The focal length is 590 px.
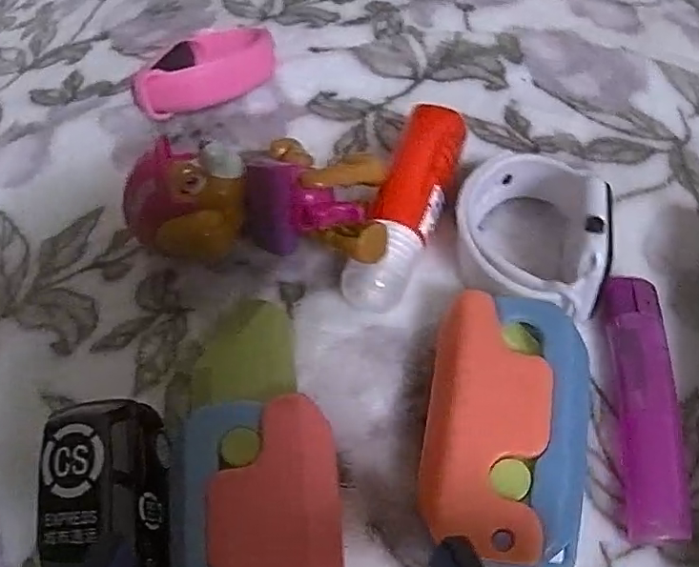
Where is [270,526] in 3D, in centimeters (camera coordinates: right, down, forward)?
(-1.7, 5.4, 12.1)

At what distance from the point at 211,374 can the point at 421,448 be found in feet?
0.195

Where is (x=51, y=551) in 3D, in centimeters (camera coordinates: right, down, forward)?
(-6.9, 6.0, 11.2)

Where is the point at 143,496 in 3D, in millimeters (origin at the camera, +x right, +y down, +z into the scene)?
(-49, 51, 128)

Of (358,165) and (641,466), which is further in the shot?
(358,165)

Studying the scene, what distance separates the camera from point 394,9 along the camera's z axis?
270 mm

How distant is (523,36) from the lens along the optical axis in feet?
0.774

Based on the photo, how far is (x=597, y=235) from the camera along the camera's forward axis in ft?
0.491

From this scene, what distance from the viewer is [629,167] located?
0.208 m

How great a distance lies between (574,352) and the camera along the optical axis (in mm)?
145

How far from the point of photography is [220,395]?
14.3 cm

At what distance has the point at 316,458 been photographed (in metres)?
0.131

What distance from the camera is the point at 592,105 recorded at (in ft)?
0.747

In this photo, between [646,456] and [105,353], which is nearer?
[646,456]

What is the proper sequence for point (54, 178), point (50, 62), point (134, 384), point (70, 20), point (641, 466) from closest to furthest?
point (641, 466) → point (134, 384) → point (54, 178) → point (50, 62) → point (70, 20)

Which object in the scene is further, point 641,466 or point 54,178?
point 54,178

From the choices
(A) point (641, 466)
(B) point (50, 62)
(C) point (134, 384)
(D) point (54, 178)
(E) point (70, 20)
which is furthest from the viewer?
(E) point (70, 20)

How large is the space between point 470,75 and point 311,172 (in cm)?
11.1

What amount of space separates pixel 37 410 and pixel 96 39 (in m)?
0.213

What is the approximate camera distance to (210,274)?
7.25 inches

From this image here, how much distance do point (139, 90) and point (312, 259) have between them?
3.81 inches

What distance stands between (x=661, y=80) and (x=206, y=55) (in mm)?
202

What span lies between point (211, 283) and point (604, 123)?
0.169 metres
